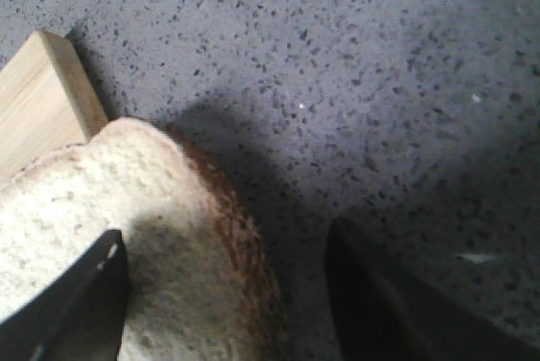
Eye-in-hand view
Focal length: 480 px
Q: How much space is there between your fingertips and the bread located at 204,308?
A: ~0.5 inches.
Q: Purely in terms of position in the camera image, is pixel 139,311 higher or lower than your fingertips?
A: Lower.
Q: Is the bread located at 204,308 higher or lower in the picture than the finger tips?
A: Lower.
